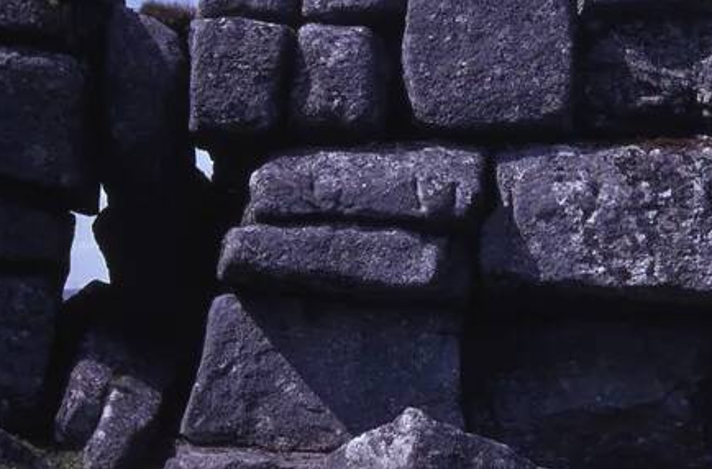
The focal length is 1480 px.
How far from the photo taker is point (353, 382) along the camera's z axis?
14.3m

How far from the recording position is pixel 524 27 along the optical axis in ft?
45.8

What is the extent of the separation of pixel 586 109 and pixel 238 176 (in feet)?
13.4

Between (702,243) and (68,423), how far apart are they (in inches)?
255

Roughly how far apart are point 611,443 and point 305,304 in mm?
3335

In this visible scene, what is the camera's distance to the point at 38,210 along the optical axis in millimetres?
15423

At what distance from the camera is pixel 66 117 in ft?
49.5

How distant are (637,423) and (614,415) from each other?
248mm

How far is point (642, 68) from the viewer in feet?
46.4

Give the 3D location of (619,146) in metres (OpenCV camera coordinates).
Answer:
(2.53, -0.84, 14.11)

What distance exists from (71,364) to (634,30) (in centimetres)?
677

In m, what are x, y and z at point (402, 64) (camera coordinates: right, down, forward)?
(0.45, -1.65, 14.38)

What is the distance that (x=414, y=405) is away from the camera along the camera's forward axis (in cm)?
1432

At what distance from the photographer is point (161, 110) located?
15563 millimetres

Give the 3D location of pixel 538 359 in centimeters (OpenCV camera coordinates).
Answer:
(185, 127, 1496)

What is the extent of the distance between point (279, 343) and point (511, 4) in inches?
156

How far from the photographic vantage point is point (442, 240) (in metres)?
13.9

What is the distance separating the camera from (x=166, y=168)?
16.0 meters
